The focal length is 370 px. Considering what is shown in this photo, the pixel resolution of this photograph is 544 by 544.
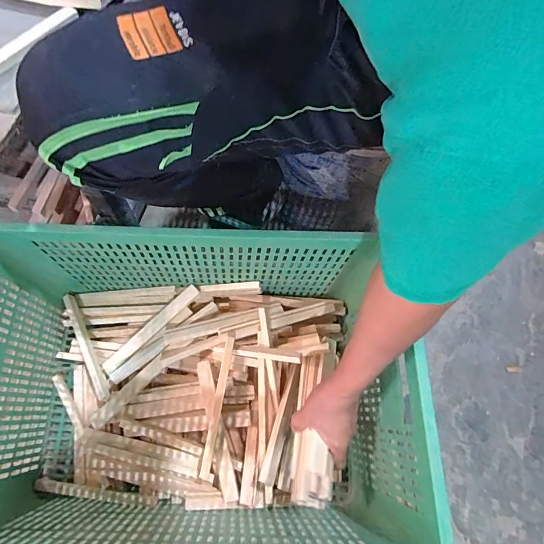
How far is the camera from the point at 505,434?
2.467ft

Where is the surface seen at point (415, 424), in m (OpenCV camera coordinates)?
(0.172, 0.186, 0.465)

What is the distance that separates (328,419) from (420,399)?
0.14 m

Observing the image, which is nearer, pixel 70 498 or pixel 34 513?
pixel 34 513

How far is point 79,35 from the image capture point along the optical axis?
12.01 inches

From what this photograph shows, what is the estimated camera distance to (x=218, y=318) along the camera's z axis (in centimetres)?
68.6

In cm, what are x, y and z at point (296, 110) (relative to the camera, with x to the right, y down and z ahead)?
(2.2, -15.8, 35.9)

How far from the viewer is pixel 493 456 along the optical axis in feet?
2.43

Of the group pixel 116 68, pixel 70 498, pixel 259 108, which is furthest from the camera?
pixel 70 498

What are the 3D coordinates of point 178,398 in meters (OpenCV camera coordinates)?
(-0.172, 0.229, 0.649)

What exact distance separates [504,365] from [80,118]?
2.871 ft

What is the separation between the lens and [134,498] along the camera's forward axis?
0.59m

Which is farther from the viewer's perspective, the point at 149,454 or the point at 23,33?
the point at 149,454

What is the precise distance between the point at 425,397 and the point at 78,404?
1.952ft

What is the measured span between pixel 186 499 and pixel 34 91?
599 millimetres

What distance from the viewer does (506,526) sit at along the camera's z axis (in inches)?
27.53

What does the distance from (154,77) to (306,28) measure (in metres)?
0.14

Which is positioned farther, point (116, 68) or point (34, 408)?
point (34, 408)

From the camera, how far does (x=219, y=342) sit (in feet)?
2.17

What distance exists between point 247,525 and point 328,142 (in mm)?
529

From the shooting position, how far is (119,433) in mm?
639

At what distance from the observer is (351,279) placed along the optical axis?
27.15 inches

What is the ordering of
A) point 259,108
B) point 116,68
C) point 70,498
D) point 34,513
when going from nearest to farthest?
point 116,68 → point 259,108 → point 34,513 → point 70,498
